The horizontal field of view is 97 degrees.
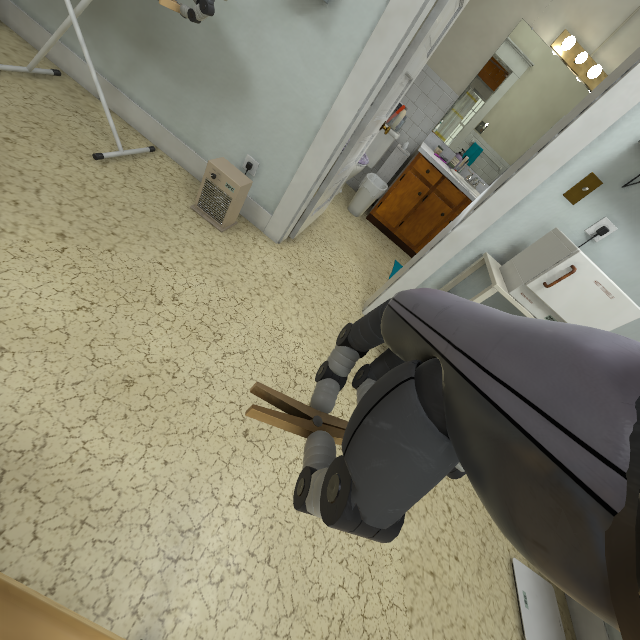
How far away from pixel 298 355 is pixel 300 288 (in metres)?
0.484

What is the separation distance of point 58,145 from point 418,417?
1.972 meters

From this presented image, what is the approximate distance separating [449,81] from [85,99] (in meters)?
2.817

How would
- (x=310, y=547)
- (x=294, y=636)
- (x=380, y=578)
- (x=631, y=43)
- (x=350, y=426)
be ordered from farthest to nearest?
(x=631, y=43)
(x=380, y=578)
(x=310, y=547)
(x=294, y=636)
(x=350, y=426)

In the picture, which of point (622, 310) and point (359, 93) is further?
point (359, 93)

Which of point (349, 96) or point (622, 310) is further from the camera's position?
point (349, 96)

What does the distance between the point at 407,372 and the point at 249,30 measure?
182.5 centimetres

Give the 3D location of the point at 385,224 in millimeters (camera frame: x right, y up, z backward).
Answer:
(676, 985, -2925)

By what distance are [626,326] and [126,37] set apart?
2.992 m

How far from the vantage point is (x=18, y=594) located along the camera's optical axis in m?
0.119

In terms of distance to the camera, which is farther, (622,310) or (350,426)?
(622,310)

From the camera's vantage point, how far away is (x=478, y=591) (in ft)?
4.003

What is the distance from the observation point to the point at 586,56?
7.022 feet

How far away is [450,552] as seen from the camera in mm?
1254

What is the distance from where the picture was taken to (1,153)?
115.4 cm

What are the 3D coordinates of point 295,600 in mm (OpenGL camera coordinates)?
(-74, -849, -858)

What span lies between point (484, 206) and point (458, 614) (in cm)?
173.8

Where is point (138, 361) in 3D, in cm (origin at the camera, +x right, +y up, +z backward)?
(-63.7, -14.6, -99.5)

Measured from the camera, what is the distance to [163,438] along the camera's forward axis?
0.907 meters

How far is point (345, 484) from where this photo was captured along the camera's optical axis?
8.7 cm

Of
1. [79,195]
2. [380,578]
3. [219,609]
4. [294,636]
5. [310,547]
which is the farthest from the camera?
[79,195]

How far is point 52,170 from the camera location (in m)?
1.241

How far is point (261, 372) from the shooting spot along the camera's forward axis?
124.3cm
